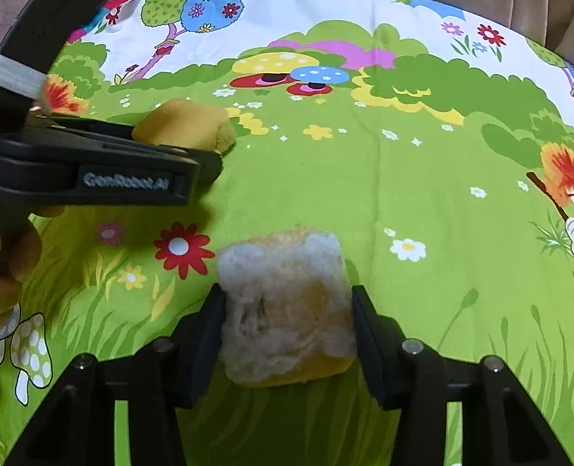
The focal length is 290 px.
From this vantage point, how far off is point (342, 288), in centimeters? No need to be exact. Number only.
11

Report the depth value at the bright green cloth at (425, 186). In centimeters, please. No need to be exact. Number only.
17

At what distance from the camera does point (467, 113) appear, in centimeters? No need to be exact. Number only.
21

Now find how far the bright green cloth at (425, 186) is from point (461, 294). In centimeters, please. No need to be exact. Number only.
7

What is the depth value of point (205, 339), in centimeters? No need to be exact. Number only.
9

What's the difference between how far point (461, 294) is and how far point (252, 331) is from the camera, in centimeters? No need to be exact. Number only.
3

